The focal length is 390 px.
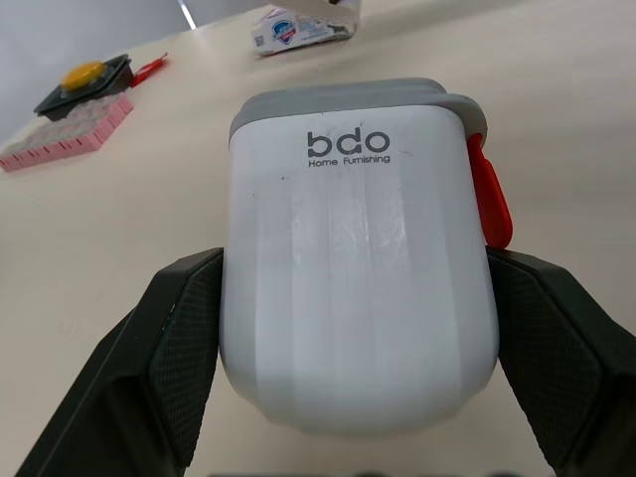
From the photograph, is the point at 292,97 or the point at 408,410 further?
the point at 292,97

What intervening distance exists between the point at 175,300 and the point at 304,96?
6.1 centimetres

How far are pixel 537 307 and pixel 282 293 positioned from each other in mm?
49

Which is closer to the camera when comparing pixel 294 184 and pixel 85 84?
pixel 294 184

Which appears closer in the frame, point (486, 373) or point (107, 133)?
point (486, 373)

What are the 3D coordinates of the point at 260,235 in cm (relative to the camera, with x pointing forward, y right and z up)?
(8.6, -1.3, 0.0)

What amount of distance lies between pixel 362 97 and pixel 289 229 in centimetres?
4.0

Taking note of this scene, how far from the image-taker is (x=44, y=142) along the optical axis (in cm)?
43.4

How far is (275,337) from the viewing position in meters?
0.076

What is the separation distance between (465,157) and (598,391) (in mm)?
58

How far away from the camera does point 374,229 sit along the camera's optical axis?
0.083 m

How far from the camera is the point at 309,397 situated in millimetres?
73

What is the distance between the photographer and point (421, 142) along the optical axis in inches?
3.61

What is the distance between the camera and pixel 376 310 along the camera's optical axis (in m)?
0.076

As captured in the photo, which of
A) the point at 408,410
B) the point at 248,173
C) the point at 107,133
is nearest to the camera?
the point at 408,410

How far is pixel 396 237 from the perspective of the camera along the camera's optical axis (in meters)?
0.082

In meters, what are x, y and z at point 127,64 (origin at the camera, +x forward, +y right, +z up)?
(0.538, -0.263, 0.235)

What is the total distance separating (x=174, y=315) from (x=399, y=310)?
0.042 metres

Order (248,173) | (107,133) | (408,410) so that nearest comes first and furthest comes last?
(408,410)
(248,173)
(107,133)

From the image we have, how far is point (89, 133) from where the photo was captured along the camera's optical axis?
412mm

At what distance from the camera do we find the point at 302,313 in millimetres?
77

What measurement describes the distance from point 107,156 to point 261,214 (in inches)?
14.39

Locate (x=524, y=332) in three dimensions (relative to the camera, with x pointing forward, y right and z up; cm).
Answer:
(7.8, 4.2, -2.0)
